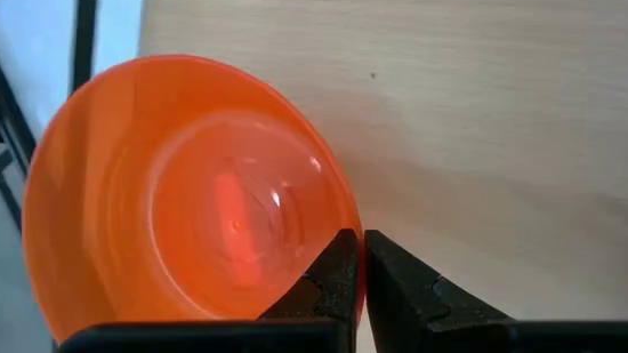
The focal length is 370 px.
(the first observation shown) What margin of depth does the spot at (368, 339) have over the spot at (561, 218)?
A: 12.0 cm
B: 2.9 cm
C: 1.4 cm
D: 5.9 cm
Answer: B
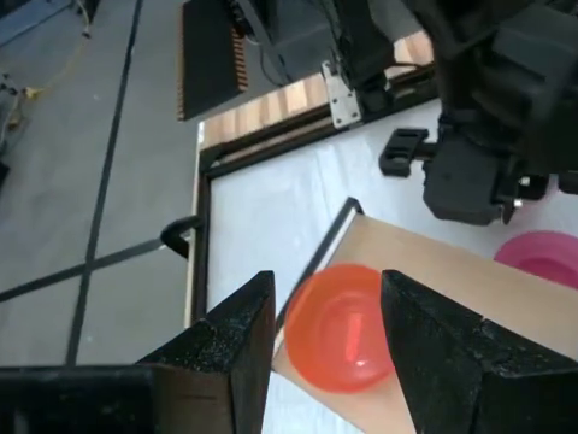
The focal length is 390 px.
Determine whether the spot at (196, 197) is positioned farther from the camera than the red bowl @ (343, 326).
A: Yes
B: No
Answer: A
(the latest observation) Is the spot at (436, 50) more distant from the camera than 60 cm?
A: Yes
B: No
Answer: B
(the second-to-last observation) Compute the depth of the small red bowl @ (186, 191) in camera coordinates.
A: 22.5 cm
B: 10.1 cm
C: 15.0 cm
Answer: C
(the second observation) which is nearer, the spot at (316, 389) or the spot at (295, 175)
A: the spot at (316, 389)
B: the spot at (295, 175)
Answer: A
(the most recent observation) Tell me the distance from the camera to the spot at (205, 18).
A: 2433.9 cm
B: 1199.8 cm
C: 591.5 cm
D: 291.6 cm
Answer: D
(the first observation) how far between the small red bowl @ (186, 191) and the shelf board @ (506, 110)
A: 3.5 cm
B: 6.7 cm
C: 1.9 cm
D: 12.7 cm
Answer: D
